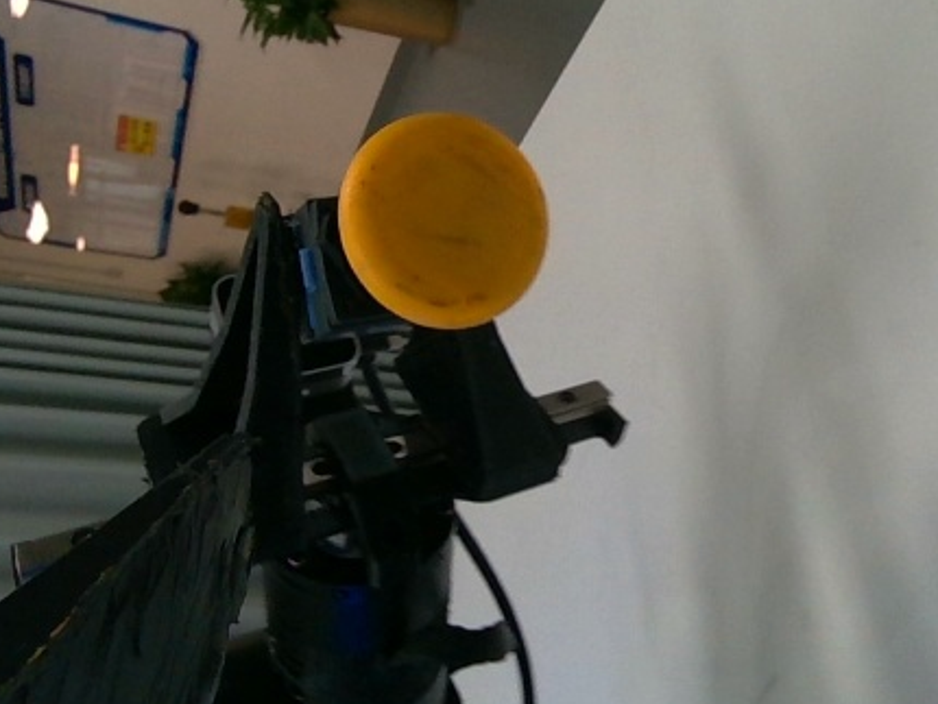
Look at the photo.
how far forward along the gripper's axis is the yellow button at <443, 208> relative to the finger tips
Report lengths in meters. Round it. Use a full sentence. For the fingertips to be even with the yellow button at <443, 208>, the arm must advance 0.08m.
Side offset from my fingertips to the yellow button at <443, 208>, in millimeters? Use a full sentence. Laterally, the yellow button at <443, 208> lies away from the gripper tips by 24mm to the left.
